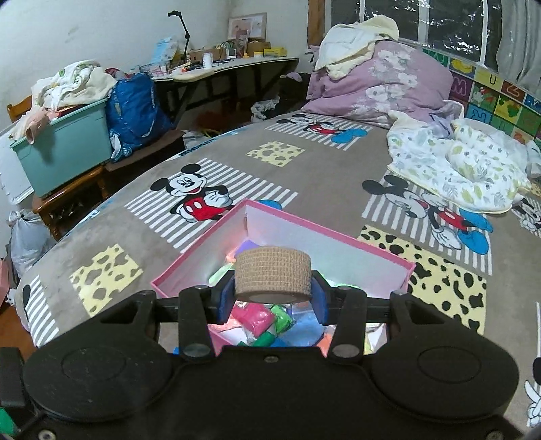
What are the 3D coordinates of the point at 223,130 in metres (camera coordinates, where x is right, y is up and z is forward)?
(-0.334, 0.607, 1.638)

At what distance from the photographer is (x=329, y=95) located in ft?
3.444

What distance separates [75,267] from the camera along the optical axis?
41.3 centimetres

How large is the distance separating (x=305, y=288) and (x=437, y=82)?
4.296 ft

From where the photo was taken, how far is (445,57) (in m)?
0.938

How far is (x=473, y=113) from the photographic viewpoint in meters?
1.033

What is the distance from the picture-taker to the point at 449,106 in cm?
83.2

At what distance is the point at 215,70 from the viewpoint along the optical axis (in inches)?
42.18

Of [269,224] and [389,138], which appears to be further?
[389,138]

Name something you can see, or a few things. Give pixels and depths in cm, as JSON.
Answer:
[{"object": "tan bandage roll", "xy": [272, 277], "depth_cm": 11.4}, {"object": "desk", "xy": [219, 68], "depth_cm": 111.8}, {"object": "open pink box", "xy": [188, 268], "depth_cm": 33.6}, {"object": "teal bin", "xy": [63, 149], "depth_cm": 77.3}, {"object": "floral blanket", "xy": [457, 162], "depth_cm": 62.7}]

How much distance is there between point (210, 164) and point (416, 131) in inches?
30.01

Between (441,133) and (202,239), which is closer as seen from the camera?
(202,239)

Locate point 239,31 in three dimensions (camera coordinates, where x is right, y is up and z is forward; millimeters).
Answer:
(-263, 1507, 1612)

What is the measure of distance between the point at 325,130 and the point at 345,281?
2.266 feet

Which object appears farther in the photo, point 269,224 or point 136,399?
point 269,224

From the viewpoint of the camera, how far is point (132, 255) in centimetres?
44.6

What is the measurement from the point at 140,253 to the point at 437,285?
1.873ft

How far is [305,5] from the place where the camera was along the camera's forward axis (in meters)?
1.276
